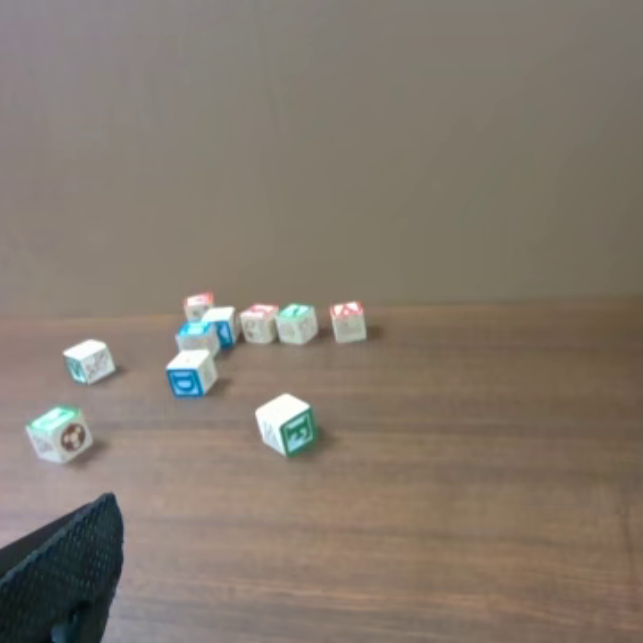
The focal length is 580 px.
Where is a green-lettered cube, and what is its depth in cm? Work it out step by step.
Location: (286, 420)
Edges: (274, 399), (300, 451)
Span in pixels = sqrt((300 - 274)^2 + (451 - 399)^2) = 58 px
Physical span: about 4.3 cm
Depth = focal length * physical span / span in pixels = 580 * 4.3 / 58 = 43.0 cm
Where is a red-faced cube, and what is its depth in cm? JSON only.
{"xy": [349, 327], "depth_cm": 56.9}
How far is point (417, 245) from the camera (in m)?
0.613
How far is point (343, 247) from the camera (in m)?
0.625
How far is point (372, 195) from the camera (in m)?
0.596
